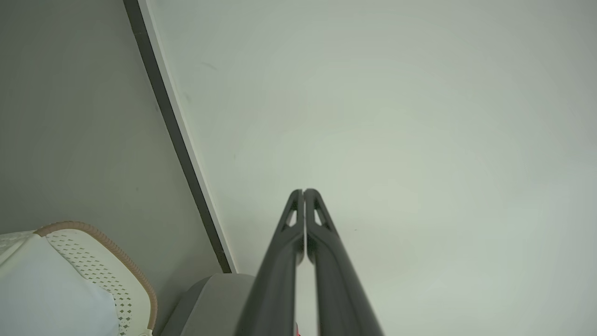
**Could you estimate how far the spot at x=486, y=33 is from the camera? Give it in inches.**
21.0

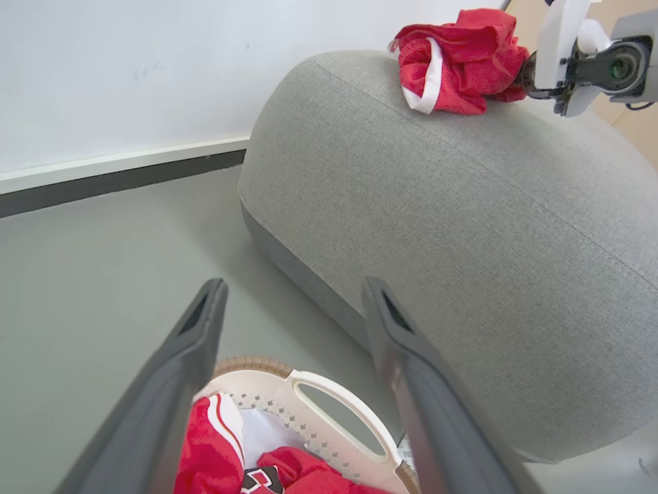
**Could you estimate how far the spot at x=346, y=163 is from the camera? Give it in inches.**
15.0

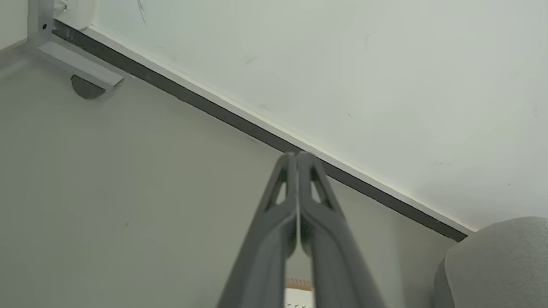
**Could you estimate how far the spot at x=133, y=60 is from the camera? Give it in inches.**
29.6

